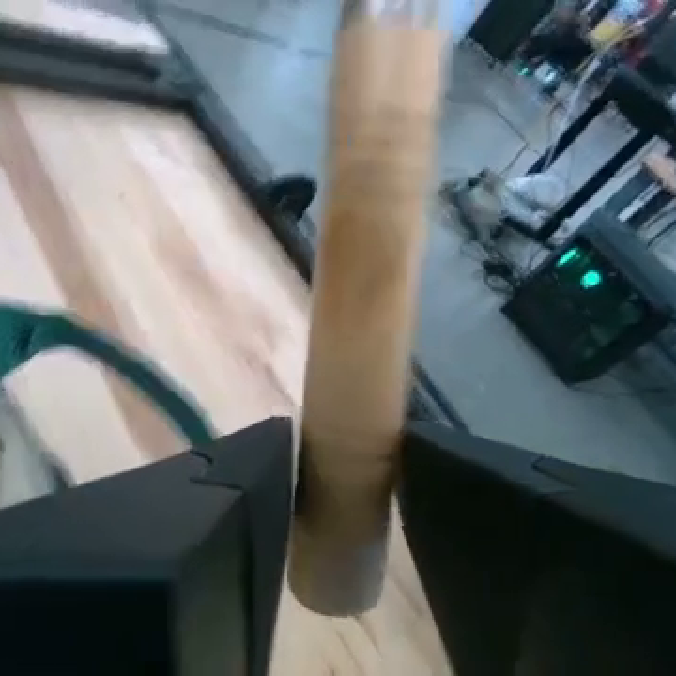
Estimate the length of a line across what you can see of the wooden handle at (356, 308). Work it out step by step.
True span ~ 1.5 cm
Edges: (311, 304), (414, 314)
Apparent span = sqrt((414 - 311)**2 + (314 - 304)**2) = 103 px
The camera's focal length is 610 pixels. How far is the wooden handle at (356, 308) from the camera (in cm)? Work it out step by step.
Depth = focal length * true span / apparent span = 610 * 1.5 / 103 = 8.9 cm
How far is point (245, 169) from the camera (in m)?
0.604
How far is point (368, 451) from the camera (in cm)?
9.3
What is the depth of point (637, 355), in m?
3.154
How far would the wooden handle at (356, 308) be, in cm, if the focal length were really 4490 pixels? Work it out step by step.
Depth = focal length * true span / apparent span = 4490 * 1.5 / 103 = 65.4 cm
